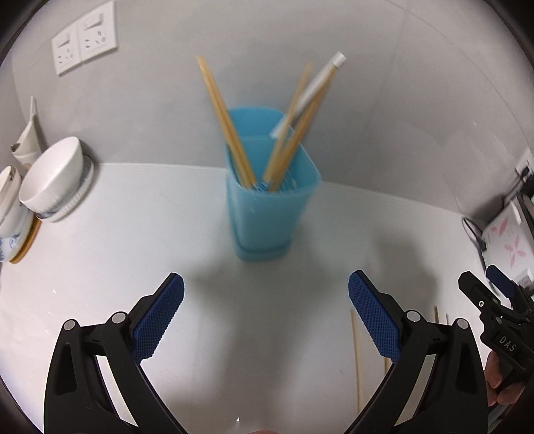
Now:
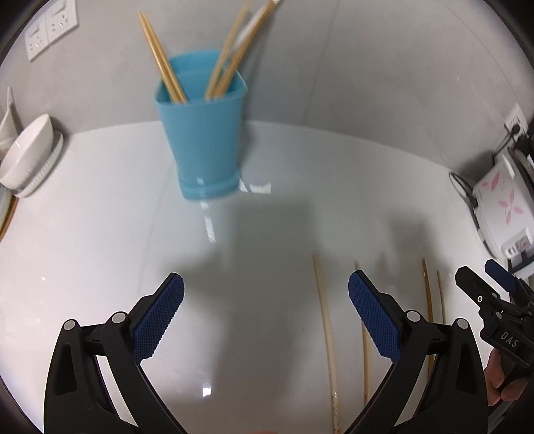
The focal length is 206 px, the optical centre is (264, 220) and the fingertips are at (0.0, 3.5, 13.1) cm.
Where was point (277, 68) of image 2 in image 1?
[326, 131]
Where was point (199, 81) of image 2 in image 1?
[261, 147]
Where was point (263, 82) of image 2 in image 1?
[310, 141]
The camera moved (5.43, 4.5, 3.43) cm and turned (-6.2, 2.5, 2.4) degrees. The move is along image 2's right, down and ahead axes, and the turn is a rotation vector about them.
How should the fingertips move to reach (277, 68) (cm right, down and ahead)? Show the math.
In image 1: (326, 131)
Lens distortion: too large to triangulate
Estimated depth ≈ 22.9 cm
Right of the camera ≈ 1.8 cm
Down from the camera ≈ -21.2 cm
From the fingertips = (right, down, depth) - fingertips = (1.8, -21.2, 22.9) - (0.0, 3.5, 13.1) = (1.8, -24.7, 9.8) cm
Between the fingers? no
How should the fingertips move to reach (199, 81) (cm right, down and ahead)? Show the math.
In image 1: (261, 147)
Lens distortion: too large to triangulate
Estimated depth ≈ 17.7 cm
Right of the camera ≈ -7.0 cm
Down from the camera ≈ -15.0 cm
From the fingertips = (right, down, depth) - fingertips = (-7.0, -15.0, 17.7) - (0.0, 3.5, 13.1) = (-7.0, -18.5, 4.6) cm
Between the fingers? no
